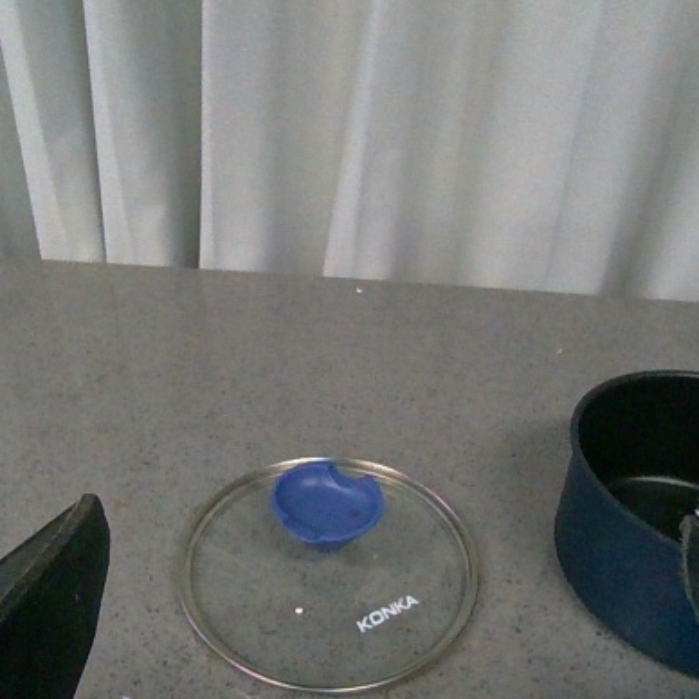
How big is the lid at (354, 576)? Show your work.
Real size ≈ 16.5 cm
Opposite edges: (182, 569), (478, 582)
Size in the image = √((478 − 182)² + (582 − 569)²) = 296 px
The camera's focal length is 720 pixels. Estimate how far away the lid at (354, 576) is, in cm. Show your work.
Depth = focal length × real size / size in the image = 720 × 16.5 / 296 = 40.1 cm
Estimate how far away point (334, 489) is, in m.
0.40
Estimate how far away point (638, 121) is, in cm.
62.9
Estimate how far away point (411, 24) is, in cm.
60.8
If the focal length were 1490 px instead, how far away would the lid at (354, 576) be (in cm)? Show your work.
Depth = focal length × real size / size in the image = 1490 × 16.5 / 296 = 83.1 cm
